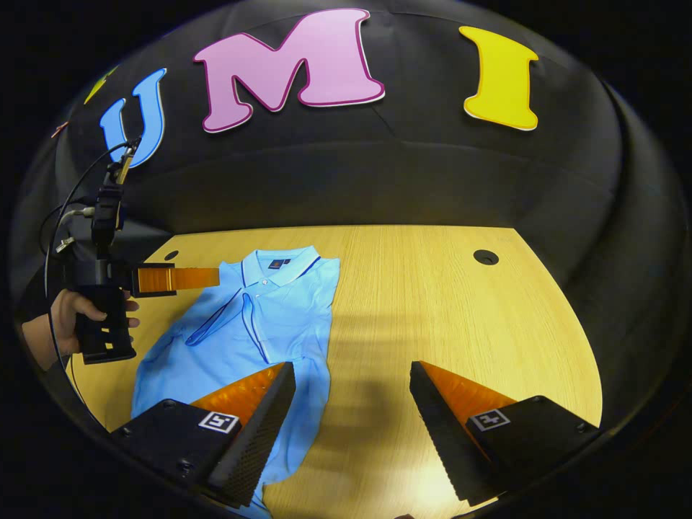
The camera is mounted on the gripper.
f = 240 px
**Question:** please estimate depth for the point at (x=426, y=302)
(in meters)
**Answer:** Roughly 0.312 m.

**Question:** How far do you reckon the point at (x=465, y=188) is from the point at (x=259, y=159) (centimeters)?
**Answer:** Roughly 43.7 cm.

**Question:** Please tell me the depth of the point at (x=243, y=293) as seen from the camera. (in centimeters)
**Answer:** Roughly 39.0 cm.

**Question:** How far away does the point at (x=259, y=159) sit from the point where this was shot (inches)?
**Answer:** Roughly 16.4 in.

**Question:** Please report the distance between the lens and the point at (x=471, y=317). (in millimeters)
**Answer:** Roughly 276 mm.

